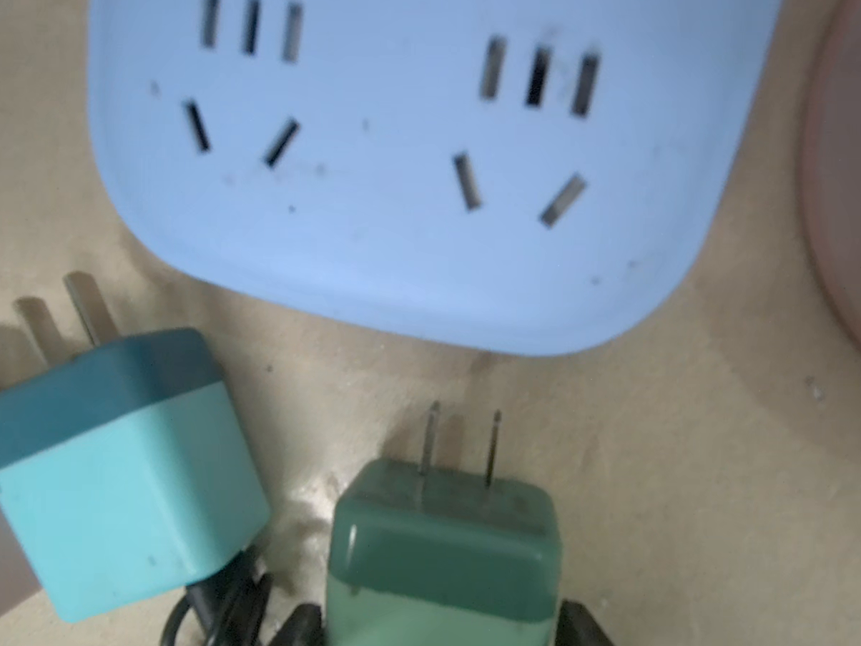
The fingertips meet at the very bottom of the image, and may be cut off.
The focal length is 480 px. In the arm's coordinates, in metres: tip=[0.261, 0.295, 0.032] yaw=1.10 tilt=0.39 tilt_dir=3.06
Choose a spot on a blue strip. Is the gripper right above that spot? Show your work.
Blue strip: at (431, 163)
Where the gripper would land: (435, 640)
Error right in the picture: about 0.001 m
Error up in the picture: about 0.079 m
Picture right, in the arm's axes = (cos(yaw), sin(yaw)) = (cos(1.10), sin(1.10)) = (0.454, 0.891)
Picture up, in the arm's axes = (-sin(yaw), cos(yaw)) = (-0.891, 0.454)
Move = error right * picture right + error up * picture up = 0.001 * (0.454, 0.891) + 0.079 * (-0.891, 0.454) = (-0.070, 0.037) m
Target = tip + move = (0.261, 0.295) + (-0.070, 0.037) = (0.191, 0.332) m
Distance to move = sqrt((-0.070)^2 + 0.037^2) = 0.079 m
Lined up (within 0.02 m)? 0.079 >= 0.02, so no
